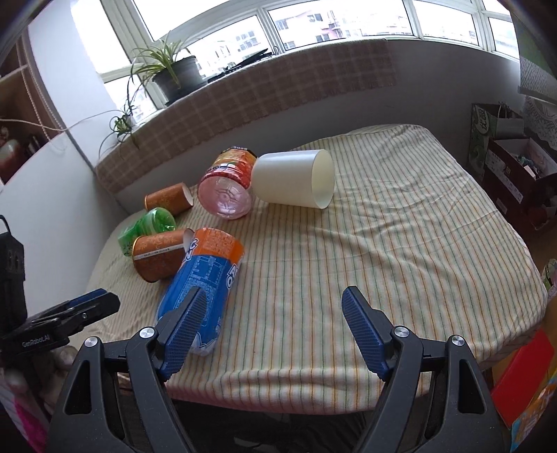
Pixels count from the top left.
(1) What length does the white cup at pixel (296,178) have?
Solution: 11.0 cm
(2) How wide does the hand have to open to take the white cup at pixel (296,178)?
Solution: 6.7 cm
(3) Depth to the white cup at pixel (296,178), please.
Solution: 23.9 cm
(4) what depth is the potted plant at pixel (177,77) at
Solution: 44.4 cm
